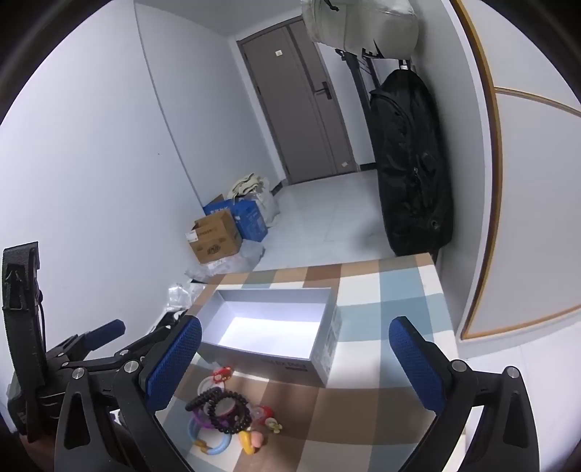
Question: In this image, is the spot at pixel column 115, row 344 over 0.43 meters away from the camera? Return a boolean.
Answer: true

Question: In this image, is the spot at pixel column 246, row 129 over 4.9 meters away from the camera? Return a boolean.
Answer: false

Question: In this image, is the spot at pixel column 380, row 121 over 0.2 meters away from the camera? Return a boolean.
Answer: true

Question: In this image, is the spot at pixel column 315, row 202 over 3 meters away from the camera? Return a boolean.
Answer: false

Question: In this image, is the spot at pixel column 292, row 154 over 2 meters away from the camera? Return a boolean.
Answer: true

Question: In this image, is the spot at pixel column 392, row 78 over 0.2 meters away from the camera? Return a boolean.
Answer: true

